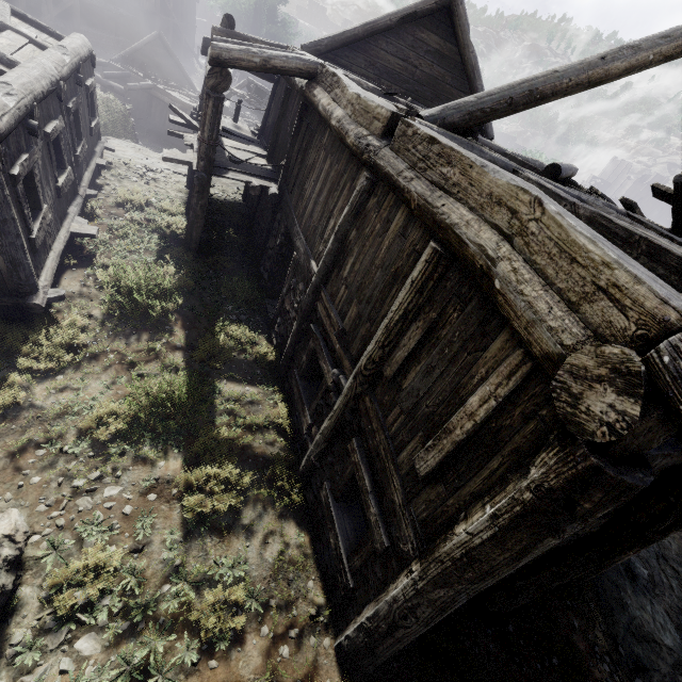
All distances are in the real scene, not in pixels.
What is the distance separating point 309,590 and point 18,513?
4.01 metres

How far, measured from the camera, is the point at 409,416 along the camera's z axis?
155 inches

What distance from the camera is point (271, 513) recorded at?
5695 mm

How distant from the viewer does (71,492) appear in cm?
493

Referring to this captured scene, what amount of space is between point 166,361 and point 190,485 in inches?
107

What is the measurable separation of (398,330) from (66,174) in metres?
9.34

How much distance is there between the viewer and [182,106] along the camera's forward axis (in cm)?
2661

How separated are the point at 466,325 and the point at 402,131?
3088 millimetres

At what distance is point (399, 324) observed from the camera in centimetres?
414

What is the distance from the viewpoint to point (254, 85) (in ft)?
86.7

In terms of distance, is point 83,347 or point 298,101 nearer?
point 83,347

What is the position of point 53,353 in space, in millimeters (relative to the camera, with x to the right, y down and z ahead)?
(-5260, 224, 6246)

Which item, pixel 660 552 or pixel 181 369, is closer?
pixel 181 369

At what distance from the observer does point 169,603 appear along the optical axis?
4398 millimetres

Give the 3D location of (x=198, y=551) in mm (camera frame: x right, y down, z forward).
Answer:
(-2066, 3057, 4953)

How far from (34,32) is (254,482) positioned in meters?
13.7

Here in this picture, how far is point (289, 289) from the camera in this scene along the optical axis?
8133 mm

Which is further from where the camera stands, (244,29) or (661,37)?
(244,29)

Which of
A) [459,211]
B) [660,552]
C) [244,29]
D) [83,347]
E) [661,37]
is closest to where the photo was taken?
[459,211]

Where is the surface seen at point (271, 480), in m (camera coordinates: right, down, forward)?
(-1.24, 2.48, 6.08)

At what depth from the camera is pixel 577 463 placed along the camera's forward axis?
7.29 feet

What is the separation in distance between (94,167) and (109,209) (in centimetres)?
167

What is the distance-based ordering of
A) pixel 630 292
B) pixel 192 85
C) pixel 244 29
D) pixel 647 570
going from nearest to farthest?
pixel 630 292 → pixel 647 570 → pixel 192 85 → pixel 244 29
